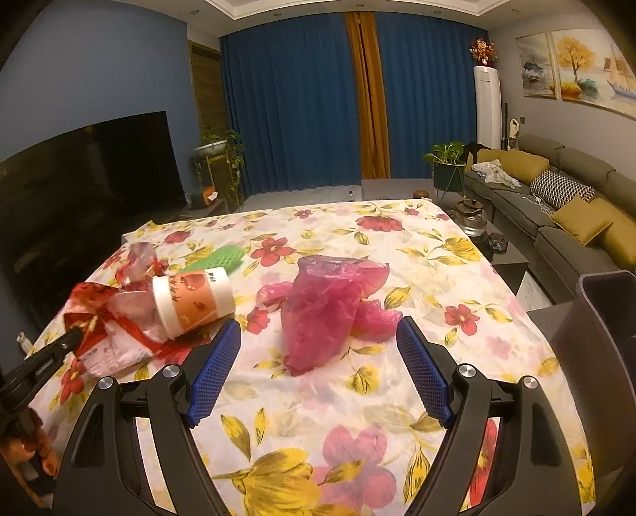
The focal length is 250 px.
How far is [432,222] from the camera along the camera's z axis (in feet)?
1.305

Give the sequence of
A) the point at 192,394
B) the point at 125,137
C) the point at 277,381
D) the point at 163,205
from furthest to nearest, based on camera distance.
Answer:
the point at 163,205 > the point at 125,137 > the point at 277,381 > the point at 192,394

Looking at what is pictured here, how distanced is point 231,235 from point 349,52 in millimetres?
3060

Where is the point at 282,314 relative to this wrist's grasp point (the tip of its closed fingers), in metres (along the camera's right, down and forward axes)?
(-0.029, 0.010, 0.073)

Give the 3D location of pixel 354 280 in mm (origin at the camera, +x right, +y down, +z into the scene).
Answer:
(29, 16, 187)

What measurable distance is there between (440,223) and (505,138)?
3206 millimetres

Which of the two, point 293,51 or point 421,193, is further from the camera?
point 293,51

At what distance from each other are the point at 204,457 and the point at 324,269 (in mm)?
178

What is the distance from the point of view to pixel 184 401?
6.1cm

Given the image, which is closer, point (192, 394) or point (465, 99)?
point (192, 394)

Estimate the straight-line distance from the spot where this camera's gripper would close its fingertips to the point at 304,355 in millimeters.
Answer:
71

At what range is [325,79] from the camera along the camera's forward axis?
2.394 m

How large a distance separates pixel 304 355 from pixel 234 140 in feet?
7.429

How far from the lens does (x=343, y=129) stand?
2.728 metres

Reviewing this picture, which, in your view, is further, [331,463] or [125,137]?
[125,137]

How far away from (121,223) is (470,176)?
2792 millimetres

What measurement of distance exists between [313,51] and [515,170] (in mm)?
2638

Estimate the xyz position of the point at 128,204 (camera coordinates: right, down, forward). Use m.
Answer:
(-1.138, -0.337, 1.146)

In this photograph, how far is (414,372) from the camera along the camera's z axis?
90 mm

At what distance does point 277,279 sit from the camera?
0.312 metres

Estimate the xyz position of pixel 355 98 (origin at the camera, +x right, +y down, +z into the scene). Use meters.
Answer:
(0.483, -1.963, 2.498)

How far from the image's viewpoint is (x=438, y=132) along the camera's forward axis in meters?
2.554

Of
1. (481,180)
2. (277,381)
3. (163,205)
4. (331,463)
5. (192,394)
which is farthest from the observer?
(481,180)

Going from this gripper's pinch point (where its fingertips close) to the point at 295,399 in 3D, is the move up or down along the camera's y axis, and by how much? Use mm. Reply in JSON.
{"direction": "down", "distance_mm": 73}

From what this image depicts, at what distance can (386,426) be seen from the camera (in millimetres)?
141

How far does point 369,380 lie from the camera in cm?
17.7

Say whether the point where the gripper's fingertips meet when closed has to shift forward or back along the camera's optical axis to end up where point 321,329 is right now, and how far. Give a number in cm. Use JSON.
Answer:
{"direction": "forward", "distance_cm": 5.9}
